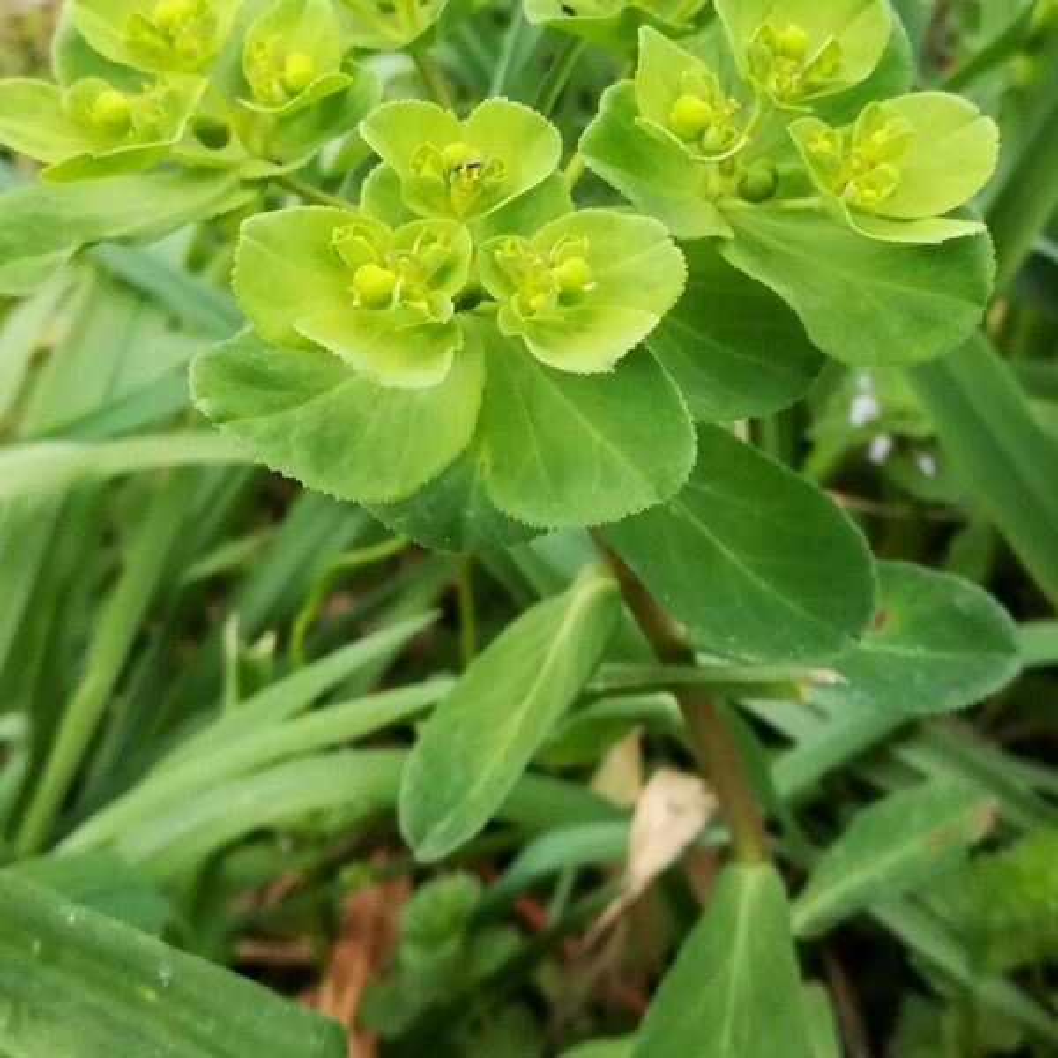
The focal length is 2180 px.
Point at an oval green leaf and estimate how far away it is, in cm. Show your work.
Position in the image: (335, 417)
Edge pixels: (194, 388), (466, 445)
Span in the image = sqrt((466 - 194)^2 + (445 - 388)^2) = 278 px
Physical span ≈ 1.5 cm
Distance from the camera = focal length * physical span / span in the image = 2180 * 1.5 / 278 = 11.8 cm
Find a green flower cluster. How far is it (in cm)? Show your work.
Position in the image: (457, 254)
Edge pixels: (238, 258), (676, 251)
Span in the image = sqrt((676 - 238)^2 + (258 - 251)^2) = 438 px
Physical span ≈ 2.4 cm
Distance from the camera = focal length * physical span / span in the image = 2180 * 2.4 / 438 = 11.9 cm
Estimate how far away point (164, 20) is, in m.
0.124
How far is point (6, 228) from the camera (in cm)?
12.6
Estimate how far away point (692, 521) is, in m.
0.140
